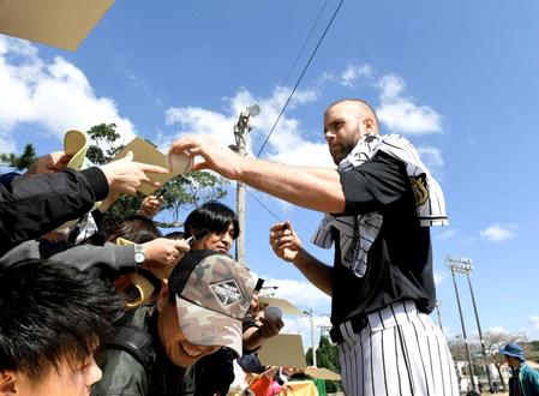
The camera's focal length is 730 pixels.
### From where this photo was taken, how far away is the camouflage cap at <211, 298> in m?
1.97 m

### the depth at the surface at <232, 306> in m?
2.01 m

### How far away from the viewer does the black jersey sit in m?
2.15 m

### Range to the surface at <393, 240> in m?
2.16 m

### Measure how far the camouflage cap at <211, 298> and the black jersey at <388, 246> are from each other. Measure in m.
0.55 m

